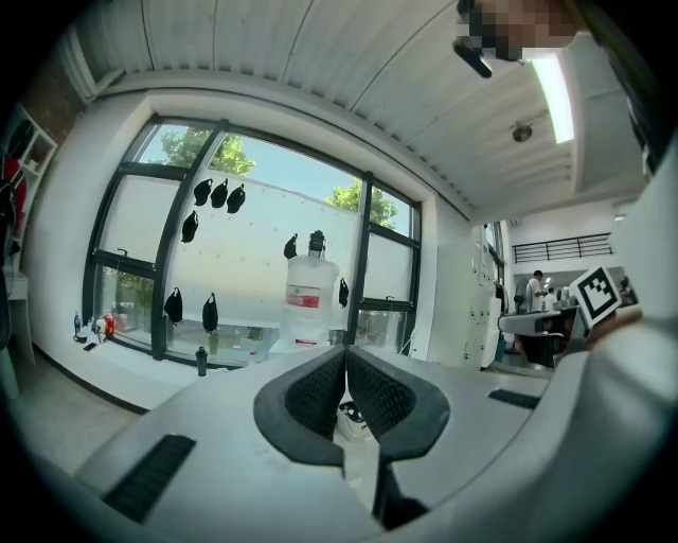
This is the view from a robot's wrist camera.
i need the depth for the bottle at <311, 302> Around 0.75m.
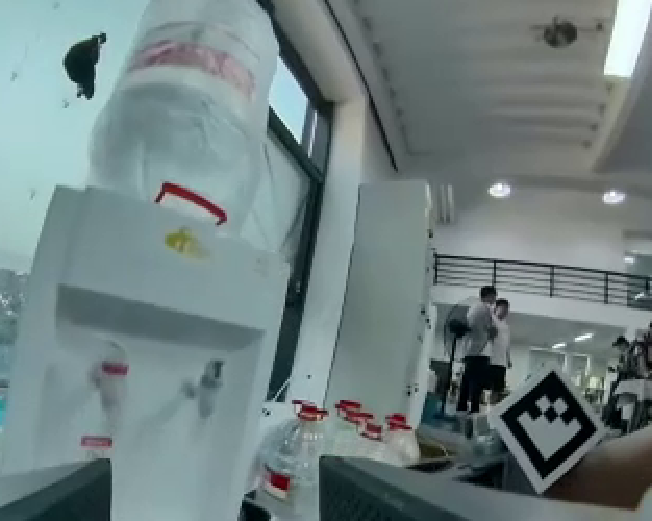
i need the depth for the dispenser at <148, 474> Around 0.27m.
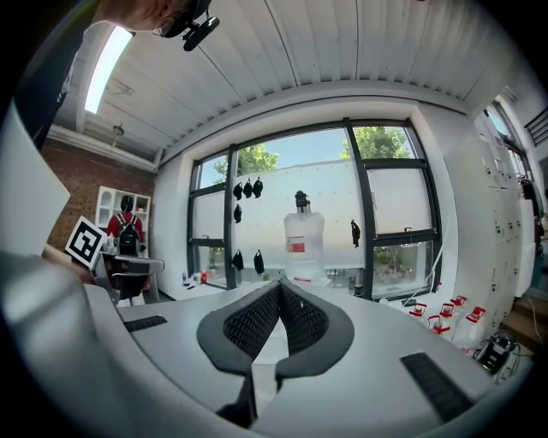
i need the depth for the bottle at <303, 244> Around 0.77m.
